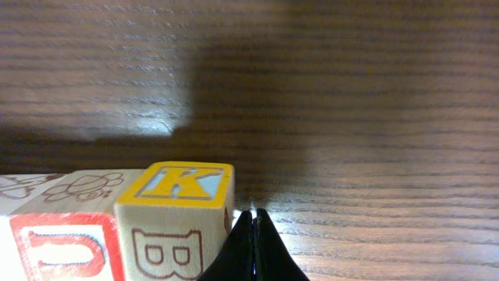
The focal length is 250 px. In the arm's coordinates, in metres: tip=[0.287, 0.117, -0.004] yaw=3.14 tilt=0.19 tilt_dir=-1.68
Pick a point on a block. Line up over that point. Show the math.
Block: pixel (174, 208)
Going straight down, the gripper lands at: (246, 217)
Error right in the image ≈ -0.021 m
Error up in the image ≈ 0.020 m
Image right, in the arm's axes = (cos(yaw), sin(yaw)) = (cos(3.14), sin(3.14)) = (-1.000, 0.002)
Image up, in the arm's axes = (-sin(yaw), cos(yaw)) = (-0.002, -1.000)
Move = error right × image right + error up × image up = -0.021 × (-1.000, 0.002) + 0.020 × (-0.002, -1.000) = (0.021, -0.020) m
Target = tip + move = (0.287, 0.117) + (0.021, -0.020) = (0.308, 0.097) m
Distance to move = √(0.021² + (-0.020)²) = 0.029 m
Lined up before moving (within 0.02 m)? 0.029 ≥ 0.02, so no
